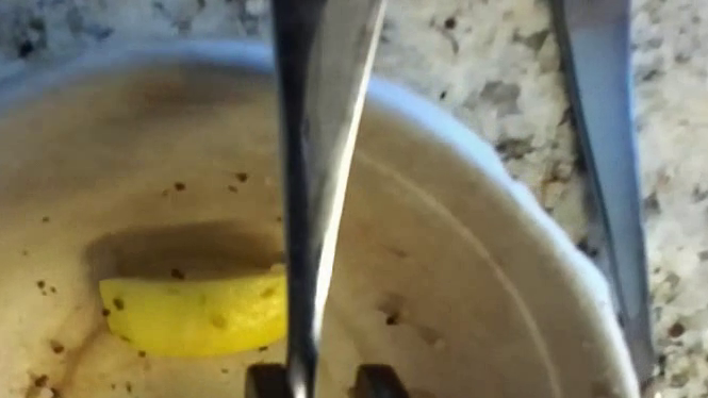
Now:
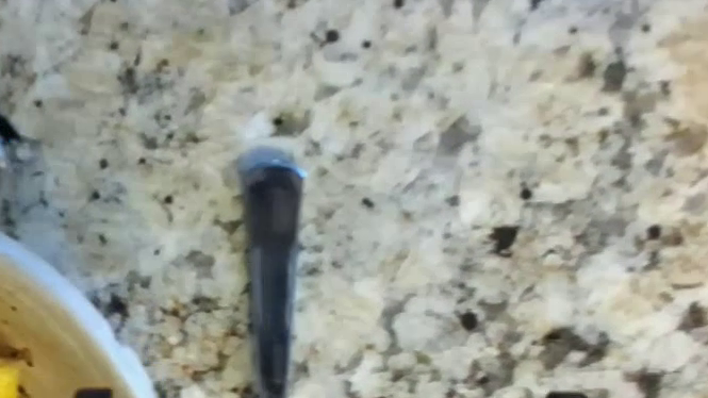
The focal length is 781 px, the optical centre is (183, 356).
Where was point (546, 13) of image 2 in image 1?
out of view
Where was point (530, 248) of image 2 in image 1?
out of view
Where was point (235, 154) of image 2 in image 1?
out of view
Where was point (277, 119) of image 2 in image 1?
out of view
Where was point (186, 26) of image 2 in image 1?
out of view
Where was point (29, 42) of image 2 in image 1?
out of view
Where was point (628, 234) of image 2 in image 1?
out of view
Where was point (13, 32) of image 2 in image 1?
out of view
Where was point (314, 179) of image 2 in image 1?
out of view
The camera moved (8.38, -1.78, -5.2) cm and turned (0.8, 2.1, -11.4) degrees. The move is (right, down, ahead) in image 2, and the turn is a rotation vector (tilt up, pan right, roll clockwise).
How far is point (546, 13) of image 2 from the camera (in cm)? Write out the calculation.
Same point in image 1: out of view, so can't triangulate
Depth ≈ 23.9 cm
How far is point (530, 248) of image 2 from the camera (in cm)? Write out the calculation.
Same point in image 1: out of view, so can't triangulate
Depth ≈ 25.5 cm
